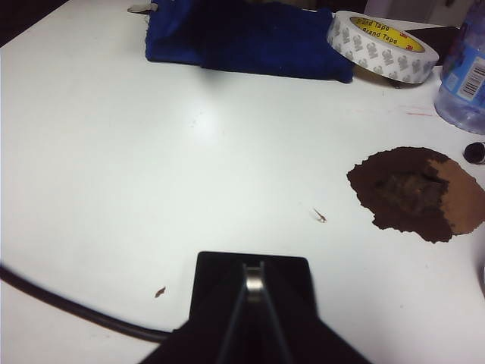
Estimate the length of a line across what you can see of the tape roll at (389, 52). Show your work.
True size ≈ 11.5 cm
Opposite edges: (329, 27), (431, 68)
Size in the image = √((431 − 329)² + (68 − 27)²) = 110 px
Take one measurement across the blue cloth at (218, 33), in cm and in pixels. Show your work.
True size ≈ 21.5 cm
Opposite edges: (148, 26), (328, 44)
Size in the image = √((328 − 148)² + (44 − 26)²) = 181 px
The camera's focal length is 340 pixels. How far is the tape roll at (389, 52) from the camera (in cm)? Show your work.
Distance from the camera = focal length × true size ÷ size in the image = 340 × 11.5 ÷ 110 = 35.5 cm
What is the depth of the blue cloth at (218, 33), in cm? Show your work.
Distance from the camera = focal length × true size ÷ size in the image = 340 × 21.5 ÷ 181 = 40.4 cm
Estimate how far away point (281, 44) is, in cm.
37.4
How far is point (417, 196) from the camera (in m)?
0.240
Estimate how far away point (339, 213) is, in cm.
21.9
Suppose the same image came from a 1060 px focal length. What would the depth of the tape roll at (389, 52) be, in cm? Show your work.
Distance from the camera = focal length × true size ÷ size in the image = 1060 × 11.5 ÷ 110 = 110.8 cm
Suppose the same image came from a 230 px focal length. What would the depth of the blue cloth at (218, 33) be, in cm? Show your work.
Distance from the camera = focal length × true size ÷ size in the image = 230 × 21.5 ÷ 181 = 27.3 cm
